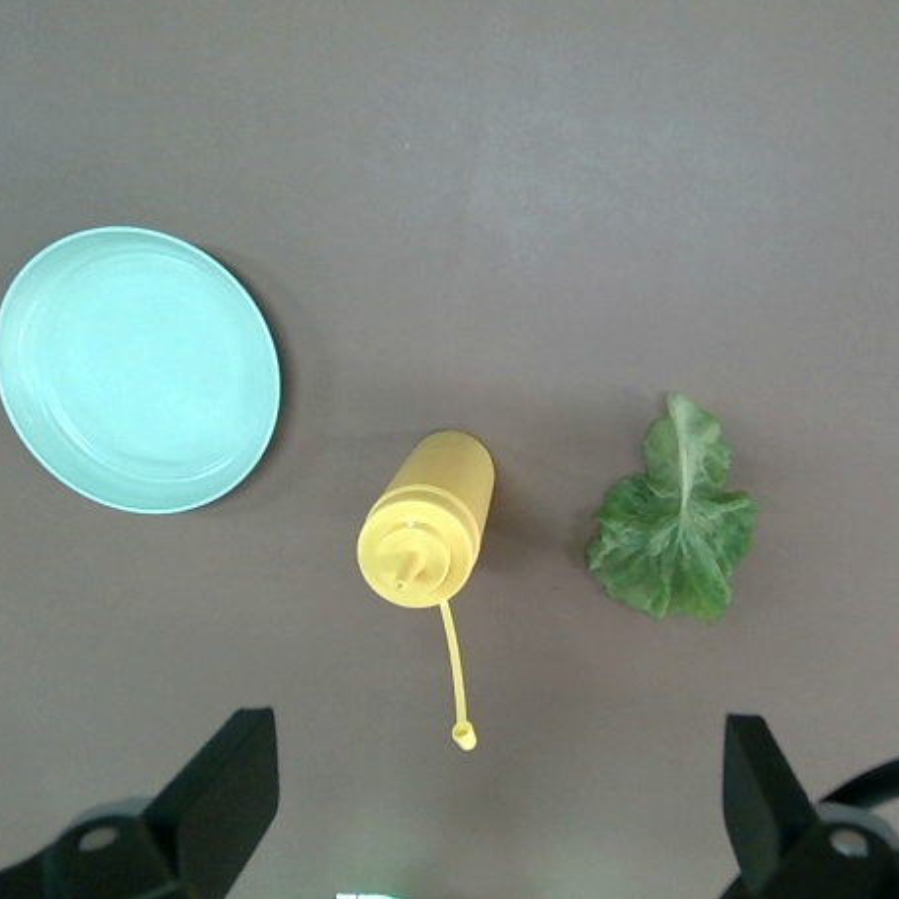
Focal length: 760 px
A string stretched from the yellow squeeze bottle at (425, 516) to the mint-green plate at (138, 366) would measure 11 inches.
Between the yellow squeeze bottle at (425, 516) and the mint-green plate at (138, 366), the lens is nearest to the yellow squeeze bottle.
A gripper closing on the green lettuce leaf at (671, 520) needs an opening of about 4 inches.
